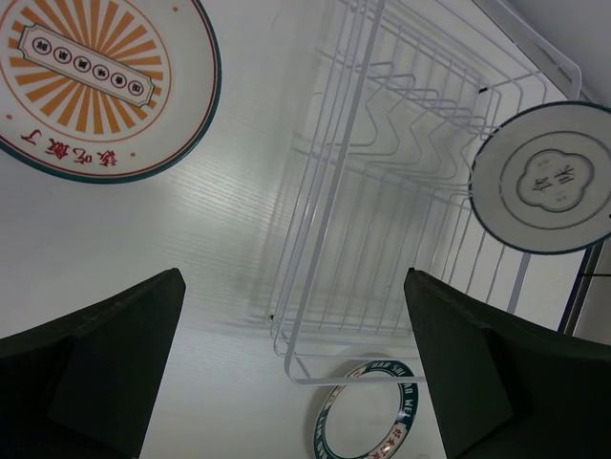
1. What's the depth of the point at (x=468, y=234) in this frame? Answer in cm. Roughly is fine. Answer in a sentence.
The point at (x=468, y=234) lies at roughly 57 centimeters from the camera.
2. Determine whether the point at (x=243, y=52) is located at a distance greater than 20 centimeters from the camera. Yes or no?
yes
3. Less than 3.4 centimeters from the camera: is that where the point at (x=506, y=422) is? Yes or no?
no
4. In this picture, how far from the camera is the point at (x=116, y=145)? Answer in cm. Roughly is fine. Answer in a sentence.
The camera sees the point at (x=116, y=145) at a depth of 32 centimeters.
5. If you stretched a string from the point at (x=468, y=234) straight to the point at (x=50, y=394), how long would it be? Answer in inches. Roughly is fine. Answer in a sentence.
The direct distance between the point at (x=468, y=234) and the point at (x=50, y=394) works out to 23 inches.
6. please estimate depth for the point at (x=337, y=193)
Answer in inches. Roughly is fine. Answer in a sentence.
From the viewpoint of this photo, the point at (x=337, y=193) is 18 inches away.
